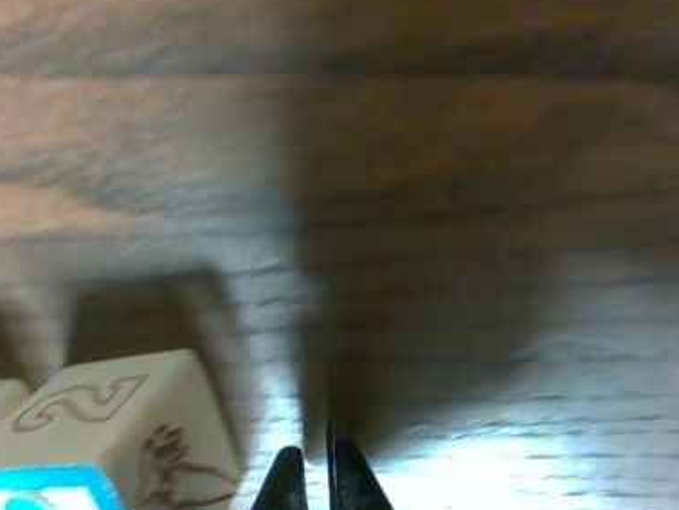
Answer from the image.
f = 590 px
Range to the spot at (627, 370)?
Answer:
Roughly 8.4 centimetres.
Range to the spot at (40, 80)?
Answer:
Roughly 8.6 centimetres.
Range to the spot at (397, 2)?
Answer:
Roughly 7.4 centimetres.
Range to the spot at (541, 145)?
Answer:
Roughly 7.6 centimetres.
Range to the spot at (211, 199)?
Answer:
Roughly 8.7 centimetres.
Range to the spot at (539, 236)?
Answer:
Roughly 8.0 centimetres.
